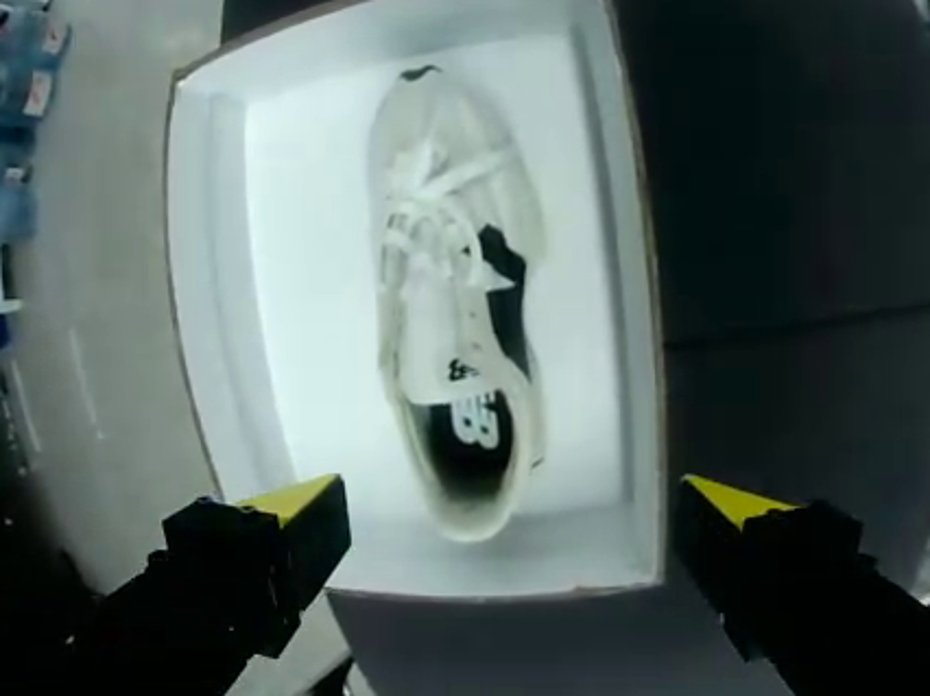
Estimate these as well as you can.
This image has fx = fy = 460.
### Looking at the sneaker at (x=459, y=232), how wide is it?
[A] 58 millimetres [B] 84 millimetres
B

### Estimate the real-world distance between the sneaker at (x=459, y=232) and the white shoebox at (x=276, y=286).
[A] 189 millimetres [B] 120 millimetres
A

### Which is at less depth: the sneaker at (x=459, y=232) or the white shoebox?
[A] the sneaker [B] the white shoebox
A

